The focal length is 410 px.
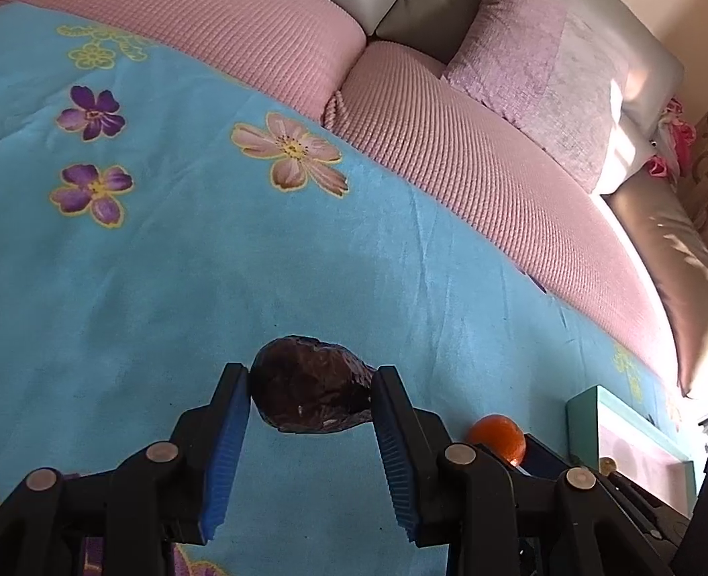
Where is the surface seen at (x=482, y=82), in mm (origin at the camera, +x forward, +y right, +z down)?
(615, 227, -343)

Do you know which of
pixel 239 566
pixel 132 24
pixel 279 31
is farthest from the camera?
pixel 279 31

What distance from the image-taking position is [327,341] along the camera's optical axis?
20.4 cm

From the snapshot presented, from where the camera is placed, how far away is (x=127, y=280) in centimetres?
15.8

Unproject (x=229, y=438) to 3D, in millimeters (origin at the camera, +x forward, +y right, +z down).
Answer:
(91, -29, 36)

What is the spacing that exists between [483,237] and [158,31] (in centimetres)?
35.6

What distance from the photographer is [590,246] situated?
0.522m

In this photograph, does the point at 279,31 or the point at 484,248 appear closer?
the point at 484,248

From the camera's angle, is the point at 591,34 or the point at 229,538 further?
the point at 591,34

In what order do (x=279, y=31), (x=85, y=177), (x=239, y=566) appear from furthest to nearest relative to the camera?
(x=279, y=31)
(x=85, y=177)
(x=239, y=566)

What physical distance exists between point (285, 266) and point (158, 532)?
168mm

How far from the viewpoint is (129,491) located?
6.2cm

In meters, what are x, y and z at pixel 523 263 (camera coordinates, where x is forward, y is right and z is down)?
(0.413, 0.181, -0.024)

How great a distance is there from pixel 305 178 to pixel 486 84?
0.517 metres

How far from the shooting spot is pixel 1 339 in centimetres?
11.1

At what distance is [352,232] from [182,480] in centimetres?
20.5

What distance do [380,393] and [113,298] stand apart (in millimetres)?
116

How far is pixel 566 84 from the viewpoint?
2.056ft

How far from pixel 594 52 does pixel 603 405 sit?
2.395 ft

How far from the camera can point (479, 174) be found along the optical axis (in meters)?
0.440

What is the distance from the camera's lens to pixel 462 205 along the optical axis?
1.341 ft

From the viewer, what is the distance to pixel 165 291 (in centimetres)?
16.7

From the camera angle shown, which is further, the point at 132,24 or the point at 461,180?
the point at 461,180
